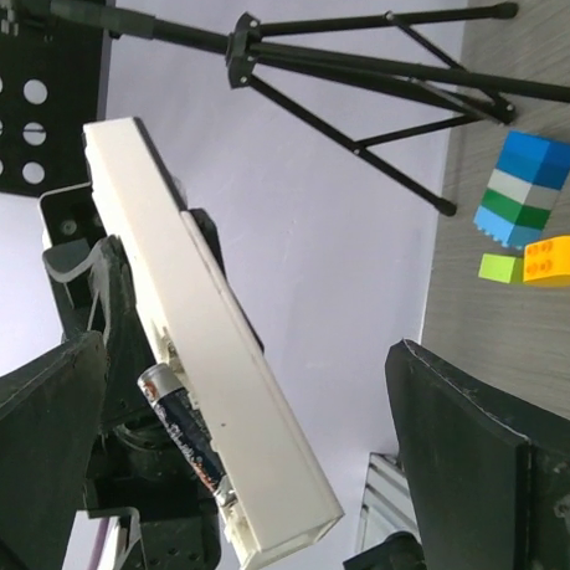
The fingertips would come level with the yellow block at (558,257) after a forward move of 21.1 cm.
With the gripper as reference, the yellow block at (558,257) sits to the right.
